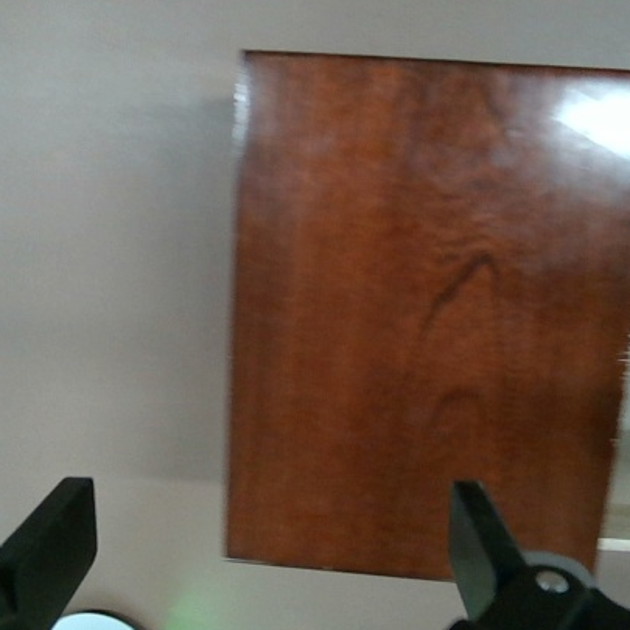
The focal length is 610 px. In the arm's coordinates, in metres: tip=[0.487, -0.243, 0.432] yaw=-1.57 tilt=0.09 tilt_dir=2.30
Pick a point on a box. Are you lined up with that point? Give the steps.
Box: at (445, 307)
Where the gripper would land: (318, 326)
Error right in the image ≈ 0.081 m
Error up in the image ≈ 0.013 m
Image right, in the arm's axes = (cos(yaw), sin(yaw)) = (cos(-1.57), sin(-1.57)) = (0.001, -1.000)
Image up, in the arm's axes = (-sin(yaw), cos(yaw)) = (1.000, 0.001)
Move = error right × image right + error up × image up = 0.081 × (0.001, -1.000) + 0.013 × (1.000, 0.001) = (0.013, -0.081) m
Target = tip + move = (0.487, -0.243) + (0.013, -0.081) = (0.500, -0.324) m
Distance to move = √(0.013² + (-0.081)²) = 0.082 m
Lined up (within 0.02 m)? 0.082 ≥ 0.02, so no
